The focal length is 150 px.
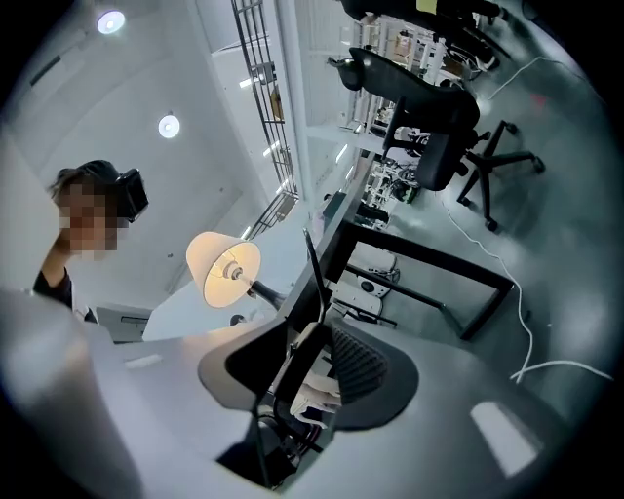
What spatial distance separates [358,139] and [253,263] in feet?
9.481

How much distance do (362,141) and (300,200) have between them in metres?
2.765

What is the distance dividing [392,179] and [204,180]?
18.041 ft

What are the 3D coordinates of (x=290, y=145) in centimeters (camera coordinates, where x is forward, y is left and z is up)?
(299.0, 44.1, 227.0)

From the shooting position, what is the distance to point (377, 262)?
181.7 cm

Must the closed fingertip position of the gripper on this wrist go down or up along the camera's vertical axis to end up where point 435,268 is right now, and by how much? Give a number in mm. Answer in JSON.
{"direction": "down", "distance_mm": 134}

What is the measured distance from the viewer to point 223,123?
10.236ft

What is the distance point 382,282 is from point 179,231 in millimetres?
5960

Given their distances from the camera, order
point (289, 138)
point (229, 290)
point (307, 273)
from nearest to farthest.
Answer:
point (307, 273)
point (229, 290)
point (289, 138)

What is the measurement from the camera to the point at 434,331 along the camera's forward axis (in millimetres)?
647

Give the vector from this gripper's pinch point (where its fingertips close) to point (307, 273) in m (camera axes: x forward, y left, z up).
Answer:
(0.110, -0.004, 0.010)

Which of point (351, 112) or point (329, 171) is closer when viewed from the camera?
point (351, 112)

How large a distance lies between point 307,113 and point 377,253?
112.80 inches

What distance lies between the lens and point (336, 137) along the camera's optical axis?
2.440m

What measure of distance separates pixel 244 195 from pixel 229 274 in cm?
685.7

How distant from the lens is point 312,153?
3.301m

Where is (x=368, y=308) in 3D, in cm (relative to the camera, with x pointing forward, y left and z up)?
(151.5, -66.3, -72.5)

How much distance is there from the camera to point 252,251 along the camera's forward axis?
1.401 feet

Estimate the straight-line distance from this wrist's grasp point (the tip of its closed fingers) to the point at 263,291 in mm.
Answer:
276

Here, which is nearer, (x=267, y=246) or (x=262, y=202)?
(x=267, y=246)

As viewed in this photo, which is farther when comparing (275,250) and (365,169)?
(275,250)

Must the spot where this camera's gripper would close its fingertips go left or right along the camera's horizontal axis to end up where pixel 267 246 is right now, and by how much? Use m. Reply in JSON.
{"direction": "left", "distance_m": 0.715}

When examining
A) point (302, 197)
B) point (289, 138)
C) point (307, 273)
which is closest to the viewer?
point (307, 273)

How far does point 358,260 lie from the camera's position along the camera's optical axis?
1882mm

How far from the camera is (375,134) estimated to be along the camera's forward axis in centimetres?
224.2

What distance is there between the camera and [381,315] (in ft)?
4.813

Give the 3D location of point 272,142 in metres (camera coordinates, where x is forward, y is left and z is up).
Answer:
(3.515, 1.012, 2.805)
